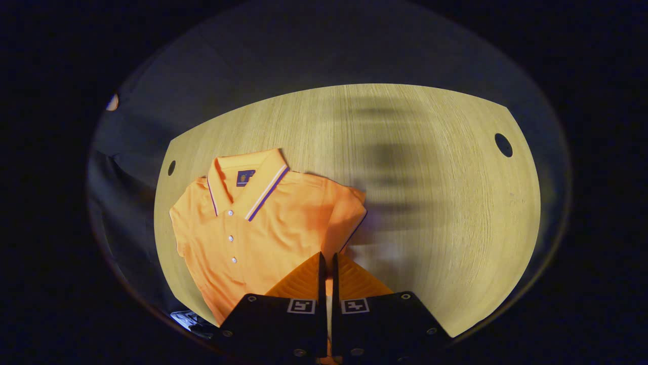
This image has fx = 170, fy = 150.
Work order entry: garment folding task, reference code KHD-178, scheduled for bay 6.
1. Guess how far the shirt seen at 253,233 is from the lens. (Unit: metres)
0.220 metres
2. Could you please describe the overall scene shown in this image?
An orange polo shirt with a striped collar lies on a light wood-grain table. The jaws of a gripper, bearing black-and-white markers, extend into view from the bottom edge. The surroundings beyond the table are dark, and the view has the curved appearance of a wide-angle lens.
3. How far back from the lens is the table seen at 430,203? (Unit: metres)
0.170 metres
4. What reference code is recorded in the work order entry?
The recorded reference code is KHD-178.
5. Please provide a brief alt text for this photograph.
Orange polo shirt on a wooden table
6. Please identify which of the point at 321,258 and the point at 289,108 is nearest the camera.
the point at 321,258
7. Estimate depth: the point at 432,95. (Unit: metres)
0.204 metres
